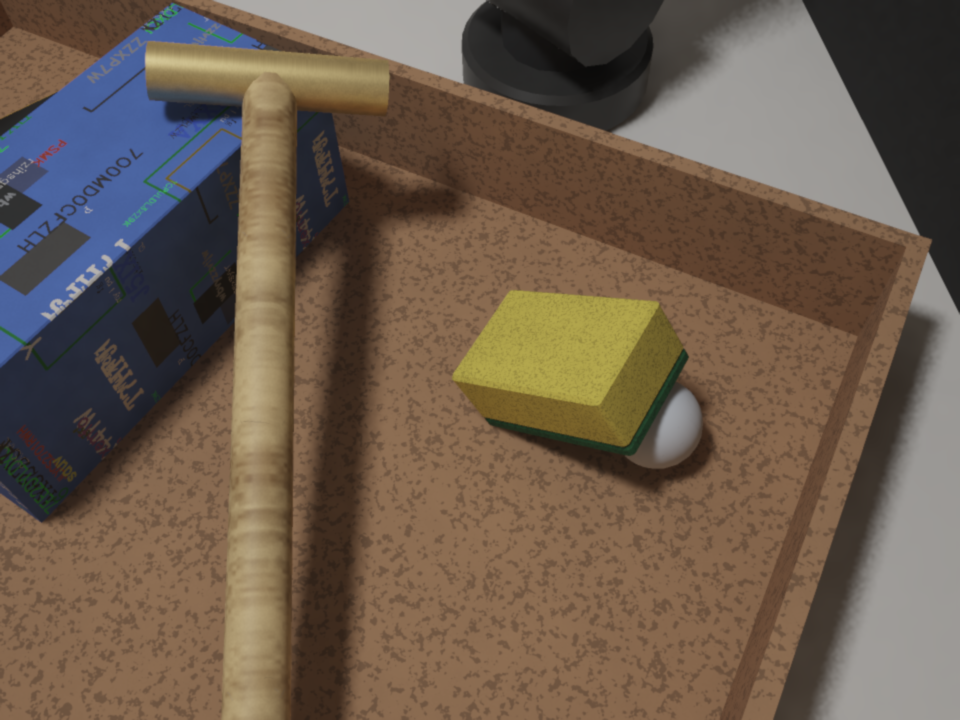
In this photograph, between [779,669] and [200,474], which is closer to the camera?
[779,669]

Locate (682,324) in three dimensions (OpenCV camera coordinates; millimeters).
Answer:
(107, -19, 503)

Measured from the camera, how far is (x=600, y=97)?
55.9cm

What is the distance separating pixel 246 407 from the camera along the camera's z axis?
382 mm

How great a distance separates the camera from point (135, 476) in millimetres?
461

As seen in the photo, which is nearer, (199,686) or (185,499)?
(199,686)

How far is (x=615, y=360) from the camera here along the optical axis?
39.8 cm

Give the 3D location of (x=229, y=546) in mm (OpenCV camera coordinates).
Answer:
(-97, 72, 367)

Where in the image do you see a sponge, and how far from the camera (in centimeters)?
(574, 368), 40.8 centimeters

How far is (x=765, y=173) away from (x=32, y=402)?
16.35 inches

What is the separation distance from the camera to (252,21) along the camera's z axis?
21.10 inches

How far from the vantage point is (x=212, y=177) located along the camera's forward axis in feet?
1.442

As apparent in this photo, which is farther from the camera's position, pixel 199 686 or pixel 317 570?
pixel 317 570

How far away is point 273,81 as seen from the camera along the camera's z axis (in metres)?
0.438

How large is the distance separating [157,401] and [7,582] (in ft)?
0.352

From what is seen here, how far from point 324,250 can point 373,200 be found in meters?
0.045

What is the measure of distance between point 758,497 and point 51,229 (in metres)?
0.344

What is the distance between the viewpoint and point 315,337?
504 millimetres
